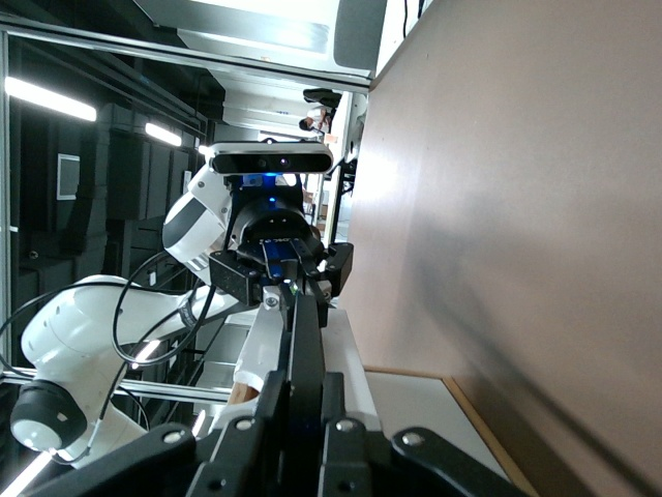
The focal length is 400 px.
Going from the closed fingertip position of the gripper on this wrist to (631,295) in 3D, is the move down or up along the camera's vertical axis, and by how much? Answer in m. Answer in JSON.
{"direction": "up", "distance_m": 0.037}

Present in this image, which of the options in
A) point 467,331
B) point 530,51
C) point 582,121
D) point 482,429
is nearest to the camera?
point 582,121

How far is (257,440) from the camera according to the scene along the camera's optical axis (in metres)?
0.111

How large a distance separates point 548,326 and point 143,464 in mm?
244

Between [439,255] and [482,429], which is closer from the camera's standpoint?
[482,429]

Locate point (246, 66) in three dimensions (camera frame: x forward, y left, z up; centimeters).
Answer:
(123.9, 27.0, 57.1)

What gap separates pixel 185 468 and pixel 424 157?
0.547m

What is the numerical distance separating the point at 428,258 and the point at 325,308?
292mm

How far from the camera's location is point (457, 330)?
394mm

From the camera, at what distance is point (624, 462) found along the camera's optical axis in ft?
0.620

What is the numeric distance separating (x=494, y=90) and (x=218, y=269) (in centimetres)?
30.5

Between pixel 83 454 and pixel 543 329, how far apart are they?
673 millimetres

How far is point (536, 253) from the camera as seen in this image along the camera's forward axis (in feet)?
0.923

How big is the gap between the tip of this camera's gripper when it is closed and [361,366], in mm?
36

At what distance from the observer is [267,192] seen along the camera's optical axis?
34.2cm

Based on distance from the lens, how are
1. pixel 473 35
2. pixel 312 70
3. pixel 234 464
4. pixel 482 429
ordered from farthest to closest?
pixel 312 70 → pixel 473 35 → pixel 482 429 → pixel 234 464

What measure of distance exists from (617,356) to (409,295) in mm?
376

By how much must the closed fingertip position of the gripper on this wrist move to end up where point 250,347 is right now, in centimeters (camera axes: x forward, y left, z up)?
(7.5, 3.9, 0.2)

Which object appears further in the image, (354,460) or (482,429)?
(482,429)

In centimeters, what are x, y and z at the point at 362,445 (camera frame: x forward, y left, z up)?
(10.9, -0.8, -5.3)

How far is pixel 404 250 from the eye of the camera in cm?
62.5

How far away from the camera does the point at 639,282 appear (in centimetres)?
19.3

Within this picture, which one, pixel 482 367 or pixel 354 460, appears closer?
pixel 354 460

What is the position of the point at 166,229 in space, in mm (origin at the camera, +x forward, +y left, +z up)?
(435, 183, 23)

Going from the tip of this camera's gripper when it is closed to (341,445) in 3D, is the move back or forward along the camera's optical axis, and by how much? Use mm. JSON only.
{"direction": "back", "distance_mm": 55}

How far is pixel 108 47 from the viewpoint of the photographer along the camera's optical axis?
120.4 cm

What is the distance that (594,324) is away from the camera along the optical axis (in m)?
0.219
